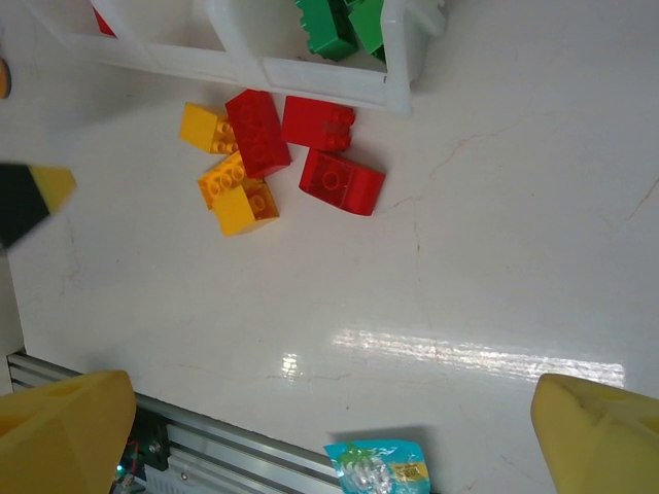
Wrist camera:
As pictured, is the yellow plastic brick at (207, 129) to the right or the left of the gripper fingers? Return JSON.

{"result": "left"}

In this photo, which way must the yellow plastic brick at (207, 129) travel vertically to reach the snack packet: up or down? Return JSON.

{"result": "down"}

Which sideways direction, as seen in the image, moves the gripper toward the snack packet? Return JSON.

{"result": "right"}

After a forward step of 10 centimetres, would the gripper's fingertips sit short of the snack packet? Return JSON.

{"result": true}

